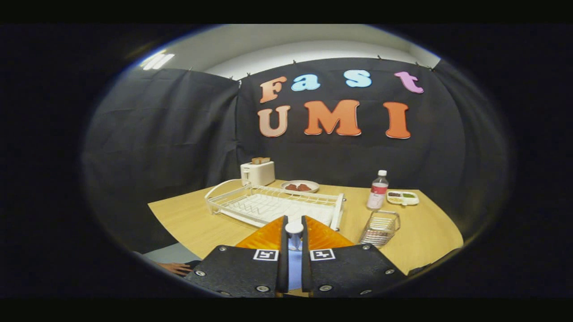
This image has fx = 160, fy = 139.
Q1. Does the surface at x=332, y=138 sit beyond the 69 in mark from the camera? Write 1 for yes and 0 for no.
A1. 0

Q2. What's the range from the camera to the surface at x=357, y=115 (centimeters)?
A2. 69

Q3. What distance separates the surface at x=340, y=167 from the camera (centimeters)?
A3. 80

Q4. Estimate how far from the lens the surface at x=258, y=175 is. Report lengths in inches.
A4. 31

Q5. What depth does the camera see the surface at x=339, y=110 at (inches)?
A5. 29

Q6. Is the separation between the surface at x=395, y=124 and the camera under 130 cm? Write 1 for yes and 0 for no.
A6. 1

